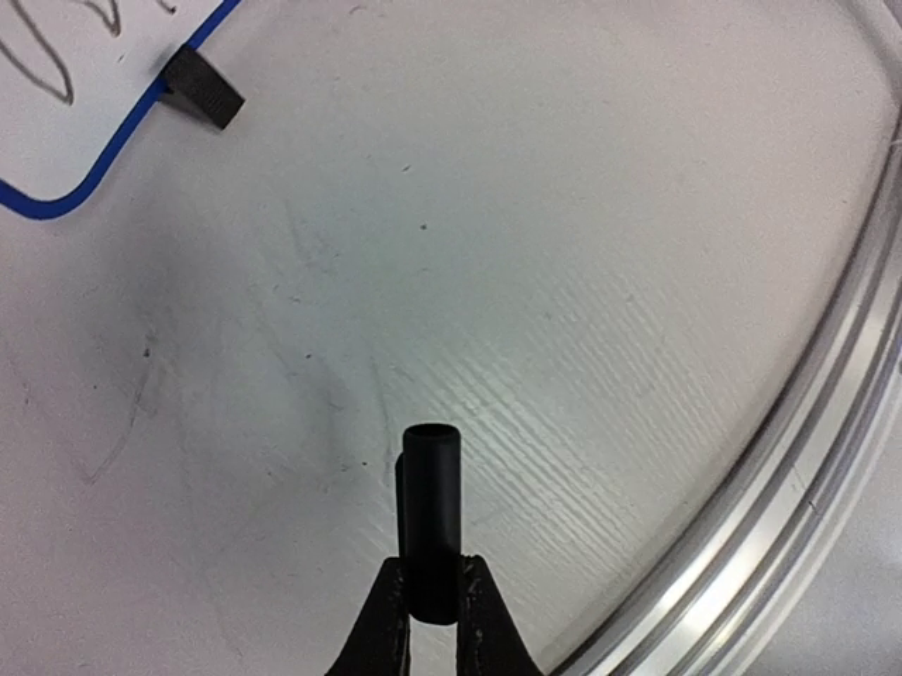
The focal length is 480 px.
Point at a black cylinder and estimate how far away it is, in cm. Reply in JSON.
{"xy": [430, 468], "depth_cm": 8.7}
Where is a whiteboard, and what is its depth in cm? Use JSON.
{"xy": [82, 62], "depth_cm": 9.2}
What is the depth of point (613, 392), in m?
0.170
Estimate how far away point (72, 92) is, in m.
0.094
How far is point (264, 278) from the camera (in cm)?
14.8
